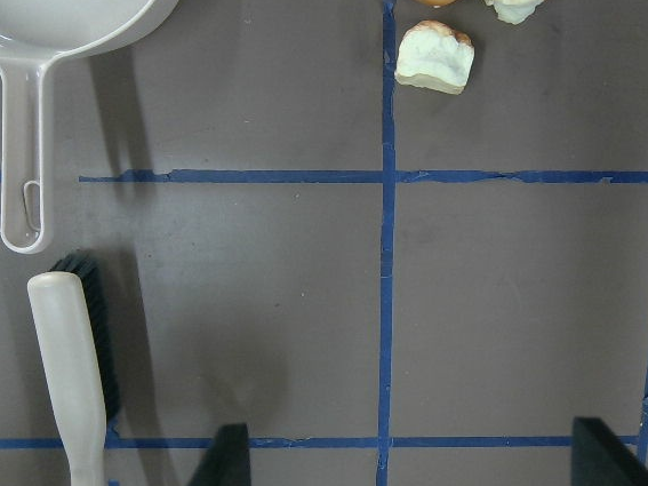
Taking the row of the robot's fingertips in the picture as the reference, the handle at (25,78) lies above it.
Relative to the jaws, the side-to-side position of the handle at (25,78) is 24.0 cm left.
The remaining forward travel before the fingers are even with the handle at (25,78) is 20.9 cm.
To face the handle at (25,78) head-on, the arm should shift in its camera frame up.
